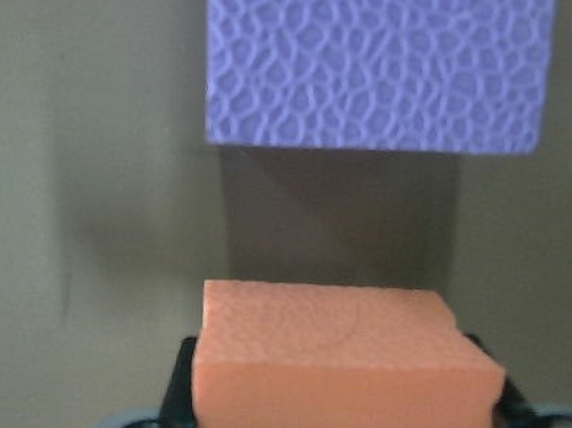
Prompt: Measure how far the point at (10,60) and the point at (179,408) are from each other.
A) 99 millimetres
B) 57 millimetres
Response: A)

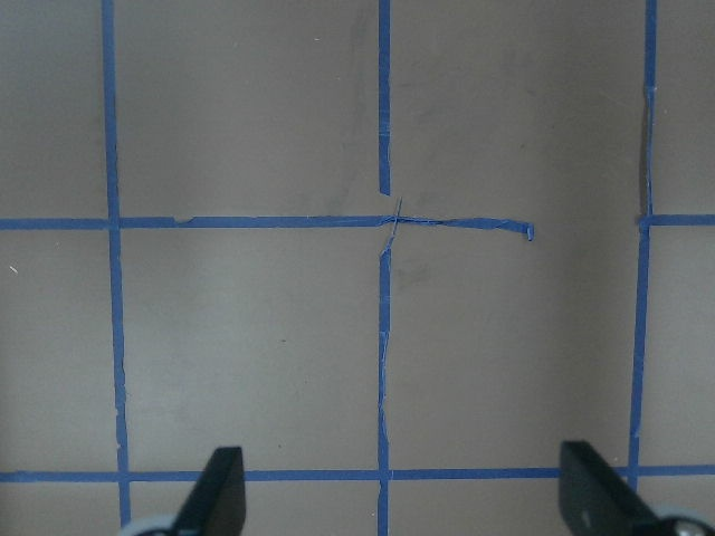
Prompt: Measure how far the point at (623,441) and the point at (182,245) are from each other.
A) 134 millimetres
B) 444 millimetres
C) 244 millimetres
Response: B)

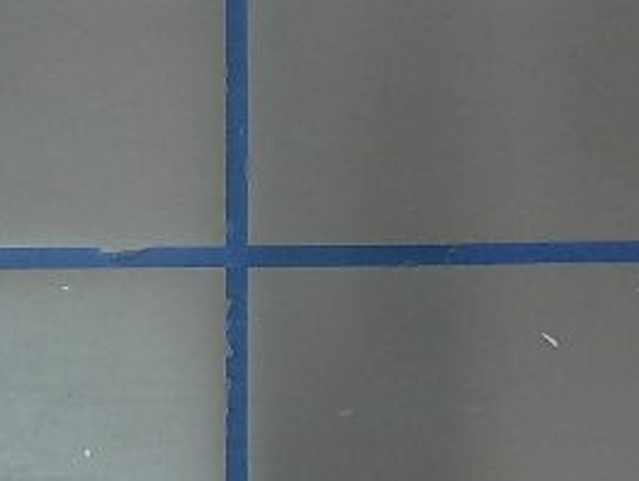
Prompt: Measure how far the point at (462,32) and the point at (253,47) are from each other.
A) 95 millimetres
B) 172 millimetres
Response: A)

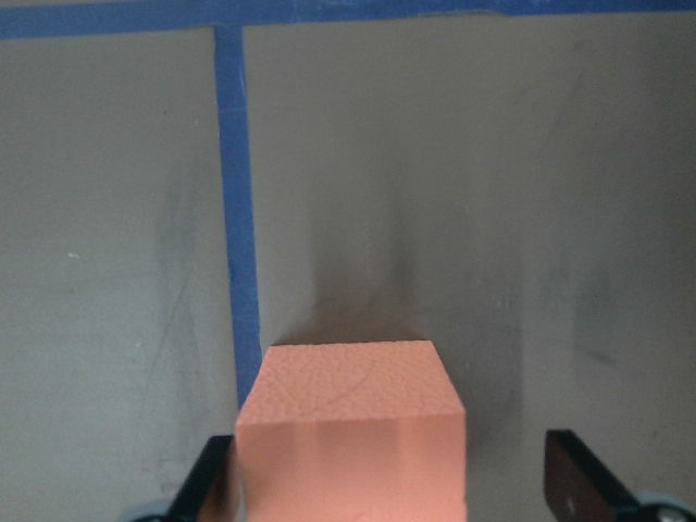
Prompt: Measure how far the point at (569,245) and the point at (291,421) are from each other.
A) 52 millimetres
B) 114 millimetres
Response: B)

